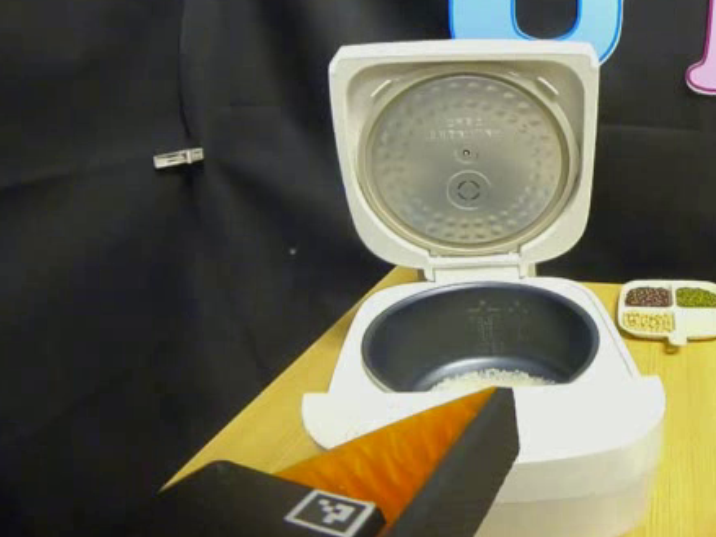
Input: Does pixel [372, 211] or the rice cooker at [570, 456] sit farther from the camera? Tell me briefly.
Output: I'd go with pixel [372, 211].
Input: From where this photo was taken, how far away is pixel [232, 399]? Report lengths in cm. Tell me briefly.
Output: Estimated at 113.2 cm.
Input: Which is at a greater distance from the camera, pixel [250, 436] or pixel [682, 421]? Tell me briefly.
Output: That's pixel [250, 436].
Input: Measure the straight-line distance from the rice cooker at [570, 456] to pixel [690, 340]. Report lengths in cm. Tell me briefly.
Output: Roughly 42.5 cm in a straight line.
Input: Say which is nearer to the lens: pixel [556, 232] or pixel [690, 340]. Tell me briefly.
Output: Pixel [556, 232], I think.
